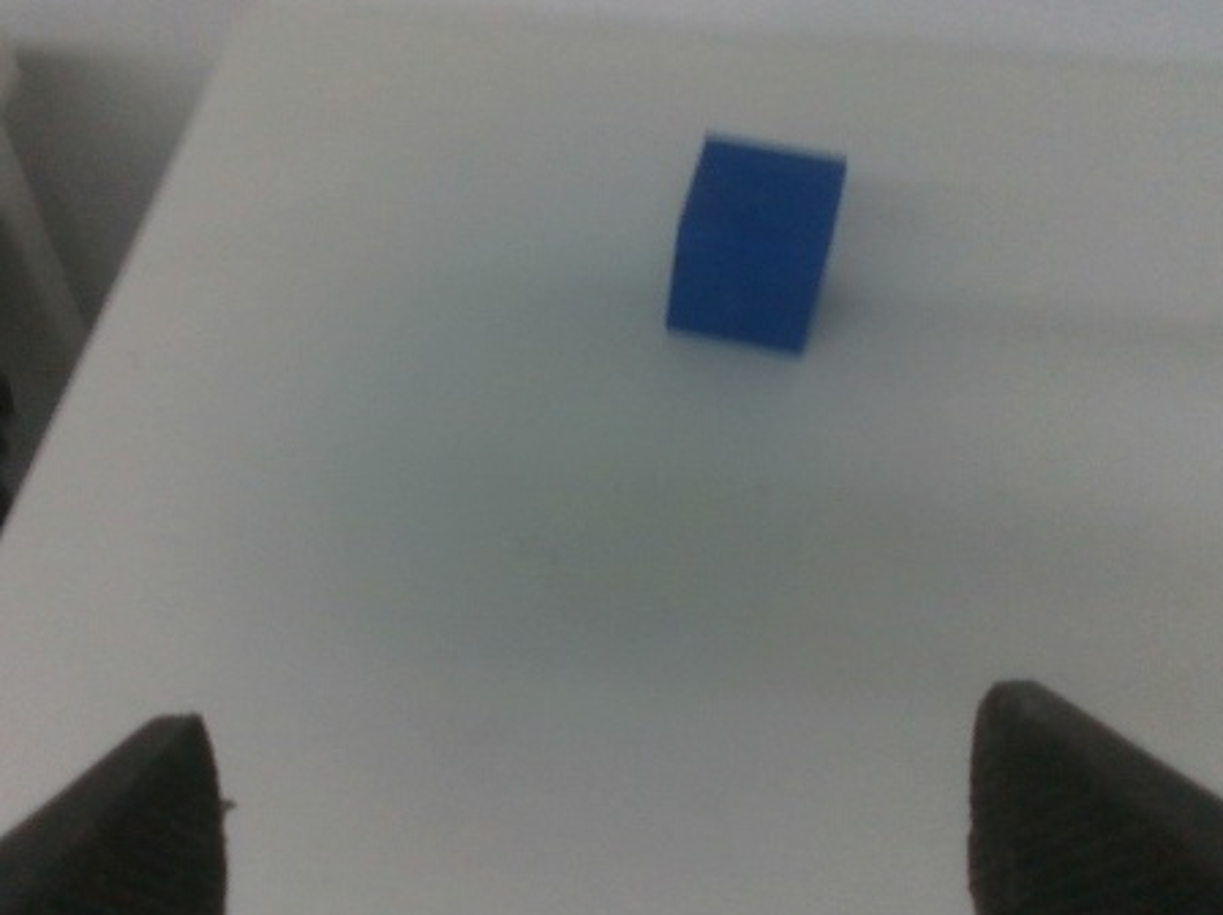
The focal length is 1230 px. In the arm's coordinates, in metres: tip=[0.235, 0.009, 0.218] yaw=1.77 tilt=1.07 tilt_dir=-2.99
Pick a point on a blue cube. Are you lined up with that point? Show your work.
Blue cube: at (755, 241)
Spot straight below the gripper: below the picture
Offset right in the picture ~ 0.066 m
Offset up in the picture ~ 0.241 m
Picture right, in the arm's axes = (cos(yaw), sin(yaw)) = (cos(1.77), sin(1.77)) = (-0.198, 0.980)
Picture up, in the arm's axes = (-sin(yaw), cos(yaw)) = (-0.980, -0.198)
Move = offset right * picture right + offset up * picture up = 0.066 * (-0.198, 0.980) + 0.241 * (-0.980, -0.198) = (-0.249, 0.017) m
Goal = tip + move = (0.235, 0.009) + (-0.249, 0.017) = (-0.014, 0.026) m
Length of the move = sqrt((-0.249)**2 + 0.017**2) = 0.250 m
Lined up (within 0.02 m)? 0.250 >= 0.02, so no
